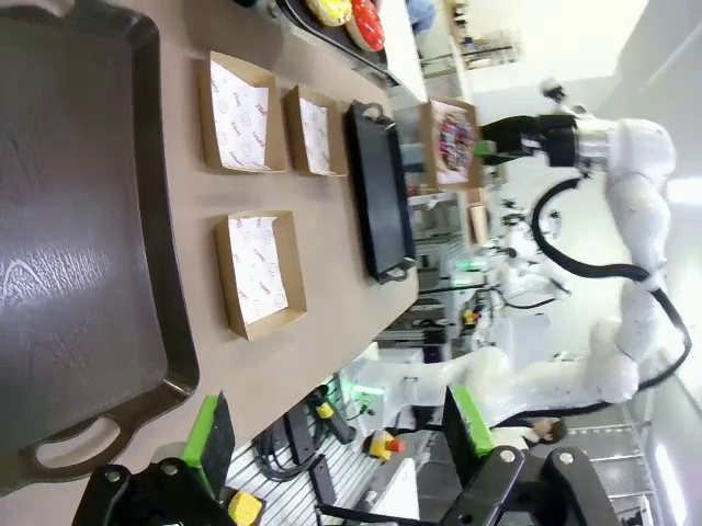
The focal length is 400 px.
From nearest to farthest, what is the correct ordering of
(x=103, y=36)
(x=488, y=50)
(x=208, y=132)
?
(x=103, y=36) < (x=208, y=132) < (x=488, y=50)

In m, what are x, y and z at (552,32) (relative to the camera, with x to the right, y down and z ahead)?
(2.174, -2.535, 3.338)

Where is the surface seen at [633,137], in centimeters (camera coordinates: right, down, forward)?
(43.9, -20.2, 48.0)

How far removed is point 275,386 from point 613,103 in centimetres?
469.5

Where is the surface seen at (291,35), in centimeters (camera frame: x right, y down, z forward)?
(-10.3, -40.7, 60.7)

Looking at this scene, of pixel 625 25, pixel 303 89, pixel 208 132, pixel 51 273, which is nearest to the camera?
pixel 51 273

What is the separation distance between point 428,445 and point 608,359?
12.020 feet

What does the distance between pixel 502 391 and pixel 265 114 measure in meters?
0.75

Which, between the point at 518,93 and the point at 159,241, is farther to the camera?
the point at 518,93

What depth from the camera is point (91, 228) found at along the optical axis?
28.9cm

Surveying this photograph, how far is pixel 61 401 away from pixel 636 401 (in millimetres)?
4840

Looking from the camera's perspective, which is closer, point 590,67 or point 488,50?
point 590,67

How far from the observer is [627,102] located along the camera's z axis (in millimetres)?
3106

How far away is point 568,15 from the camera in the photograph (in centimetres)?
314.6

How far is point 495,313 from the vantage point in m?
2.77

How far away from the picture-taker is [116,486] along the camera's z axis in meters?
0.07

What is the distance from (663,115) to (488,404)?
3.22 metres

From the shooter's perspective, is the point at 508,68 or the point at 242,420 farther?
the point at 508,68

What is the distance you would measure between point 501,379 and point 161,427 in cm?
74.8

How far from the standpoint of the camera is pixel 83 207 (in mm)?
282

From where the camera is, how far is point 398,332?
8.434 ft

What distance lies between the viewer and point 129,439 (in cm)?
27.3

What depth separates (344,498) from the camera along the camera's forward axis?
3.018ft
